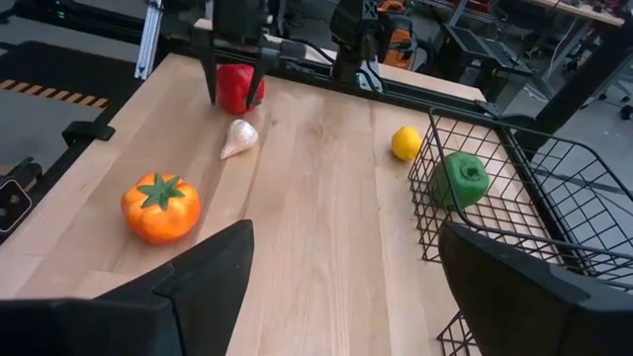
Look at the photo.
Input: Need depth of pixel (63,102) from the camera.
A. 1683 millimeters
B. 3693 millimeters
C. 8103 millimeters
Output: A
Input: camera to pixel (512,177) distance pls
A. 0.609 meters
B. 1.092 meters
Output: A
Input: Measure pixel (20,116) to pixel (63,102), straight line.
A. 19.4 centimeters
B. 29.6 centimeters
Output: A
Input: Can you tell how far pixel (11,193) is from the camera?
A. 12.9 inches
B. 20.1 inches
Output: A
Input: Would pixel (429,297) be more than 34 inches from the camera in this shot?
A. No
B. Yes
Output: A
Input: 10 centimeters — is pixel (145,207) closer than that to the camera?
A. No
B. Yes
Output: A
